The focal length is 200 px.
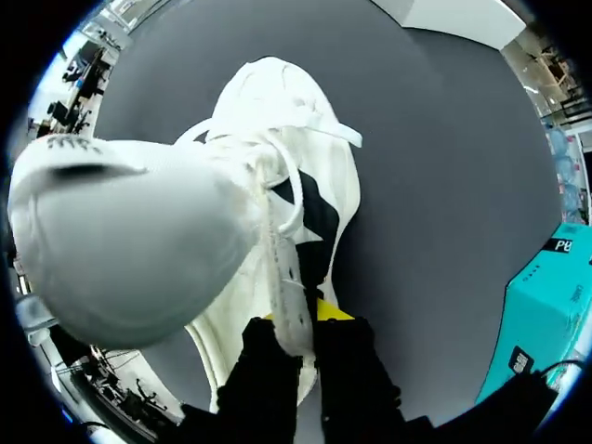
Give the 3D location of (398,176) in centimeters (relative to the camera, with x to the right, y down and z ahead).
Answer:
(9.6, -4.4, 16.3)

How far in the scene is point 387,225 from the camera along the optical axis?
0.551ft

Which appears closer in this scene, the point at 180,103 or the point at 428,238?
the point at 428,238

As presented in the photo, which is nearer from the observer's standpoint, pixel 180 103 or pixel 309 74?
pixel 309 74

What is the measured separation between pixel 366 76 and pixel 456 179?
14.9 centimetres

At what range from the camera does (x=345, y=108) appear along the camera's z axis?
16.7cm

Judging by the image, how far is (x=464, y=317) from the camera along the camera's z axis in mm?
154

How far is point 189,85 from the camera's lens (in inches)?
7.71

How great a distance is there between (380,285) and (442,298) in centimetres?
8.4

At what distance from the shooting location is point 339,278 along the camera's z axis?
0.178 metres

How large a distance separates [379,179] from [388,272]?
90 millimetres

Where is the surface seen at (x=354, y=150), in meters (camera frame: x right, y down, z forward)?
(0.054, -0.068, 0.169)

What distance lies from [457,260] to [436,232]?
4.7 centimetres

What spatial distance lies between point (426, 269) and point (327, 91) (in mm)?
211

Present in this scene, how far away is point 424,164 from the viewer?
6.20 inches

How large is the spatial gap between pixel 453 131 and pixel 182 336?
1.477 ft

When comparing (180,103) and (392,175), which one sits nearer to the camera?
(392,175)

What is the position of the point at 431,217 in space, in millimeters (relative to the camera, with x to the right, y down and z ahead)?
(134, -5, 159)

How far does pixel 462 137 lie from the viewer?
145mm

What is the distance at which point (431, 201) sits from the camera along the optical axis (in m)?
0.158

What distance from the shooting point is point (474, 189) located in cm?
14.7
